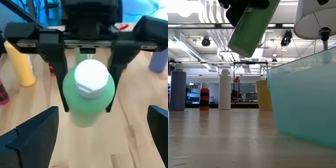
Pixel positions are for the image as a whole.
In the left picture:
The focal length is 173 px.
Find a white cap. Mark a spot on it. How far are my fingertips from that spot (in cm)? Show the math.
Where the fingertips would meet: at (107, 114), depth: about 10.9 cm
White cap: at (92, 78), depth: about 13.3 cm
Ahead = object depth - fingertip depth = 13.3 - 10.9 = 2.4 cm
Right of the fingertips: about -1.0 cm
Down from the fingertips: about -2.3 cm
Distance = sqrt(ahead^2 + right^2 + down^2) = sqrt(2.4^2 + (-1.0)^2 + (-2.3)^2) = 3.5 cm
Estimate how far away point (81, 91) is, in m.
0.135
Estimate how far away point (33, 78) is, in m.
0.505
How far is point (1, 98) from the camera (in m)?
0.436
